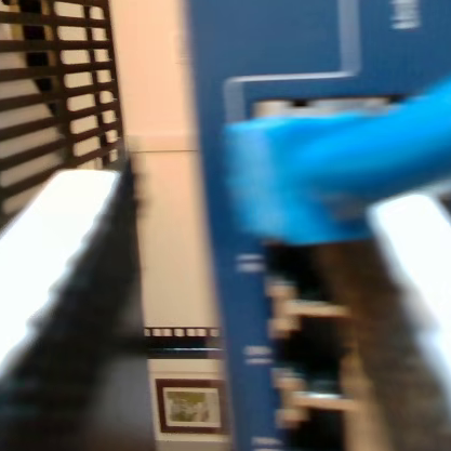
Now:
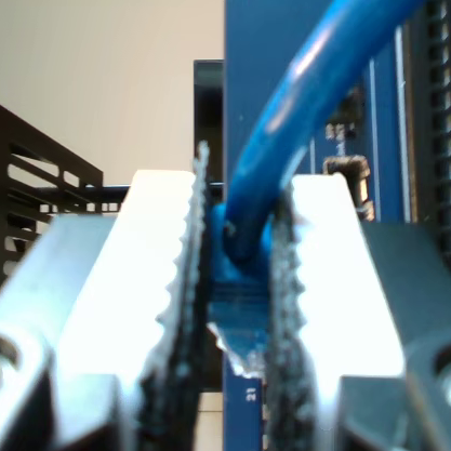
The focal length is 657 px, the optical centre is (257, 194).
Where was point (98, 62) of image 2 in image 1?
out of view
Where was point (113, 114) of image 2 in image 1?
out of view
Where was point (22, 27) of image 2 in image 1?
out of view
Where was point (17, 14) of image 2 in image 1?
out of view
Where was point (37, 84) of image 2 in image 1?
out of view
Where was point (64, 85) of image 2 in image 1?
out of view
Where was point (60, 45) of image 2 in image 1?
out of view
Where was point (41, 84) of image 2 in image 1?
out of view
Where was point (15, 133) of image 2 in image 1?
out of view
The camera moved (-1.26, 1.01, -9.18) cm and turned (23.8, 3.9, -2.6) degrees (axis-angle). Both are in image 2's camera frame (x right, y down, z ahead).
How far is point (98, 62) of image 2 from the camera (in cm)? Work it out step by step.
Same point in image 1: out of view, so can't triangulate
Depth by eye: about 407.2 cm
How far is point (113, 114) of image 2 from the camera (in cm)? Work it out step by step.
Same point in image 1: out of view, so can't triangulate
Depth by eye: about 389.6 cm
